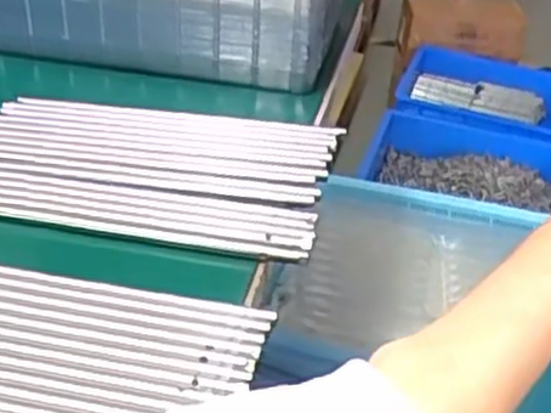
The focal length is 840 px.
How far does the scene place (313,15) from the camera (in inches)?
21.69

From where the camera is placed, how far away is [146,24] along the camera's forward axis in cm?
57.5

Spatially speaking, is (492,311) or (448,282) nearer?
(492,311)

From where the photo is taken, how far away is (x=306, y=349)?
2.620 ft

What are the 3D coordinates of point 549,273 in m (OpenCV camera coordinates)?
(0.104, 0.026, 0.319)

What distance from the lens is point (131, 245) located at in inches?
17.99

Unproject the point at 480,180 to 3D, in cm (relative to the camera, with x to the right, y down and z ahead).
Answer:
(38.6, -4.9, 158.5)

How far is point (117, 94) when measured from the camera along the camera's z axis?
0.612 m

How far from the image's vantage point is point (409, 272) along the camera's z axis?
0.868 meters

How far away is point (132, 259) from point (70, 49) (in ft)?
0.665

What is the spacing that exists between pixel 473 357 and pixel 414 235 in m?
0.659

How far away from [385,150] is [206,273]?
121.6 cm

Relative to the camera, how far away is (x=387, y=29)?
2519mm

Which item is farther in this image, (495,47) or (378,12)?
(378,12)

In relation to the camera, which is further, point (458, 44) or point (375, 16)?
point (375, 16)

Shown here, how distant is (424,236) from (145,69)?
44.3 cm

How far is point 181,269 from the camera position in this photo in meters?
0.458

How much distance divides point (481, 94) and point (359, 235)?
1.097 m

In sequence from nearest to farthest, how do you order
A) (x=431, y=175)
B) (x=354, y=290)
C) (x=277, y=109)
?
(x=277, y=109)
(x=354, y=290)
(x=431, y=175)

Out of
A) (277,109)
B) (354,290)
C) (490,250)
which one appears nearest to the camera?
(277,109)

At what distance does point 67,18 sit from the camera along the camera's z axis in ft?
1.896

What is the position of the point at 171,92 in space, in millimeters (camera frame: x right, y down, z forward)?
(-76, -83, 614)

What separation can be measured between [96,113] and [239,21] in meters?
0.118
